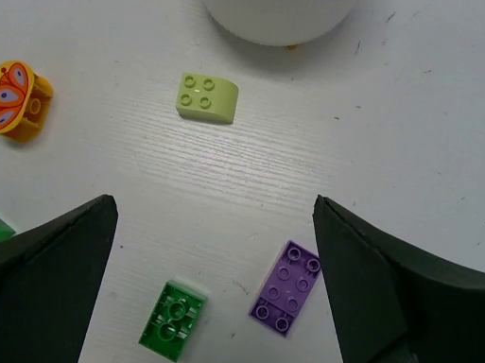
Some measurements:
On the image's horizontal axis, does the purple lego located at <291, 279> fall left or right of the green brick located at <174, 317>? Format: JSON
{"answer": "right"}
Would the gripper's fingertips pass the purple lego located at <291, 279> on a forward move of 0.05m? Format: JSON
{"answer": true}
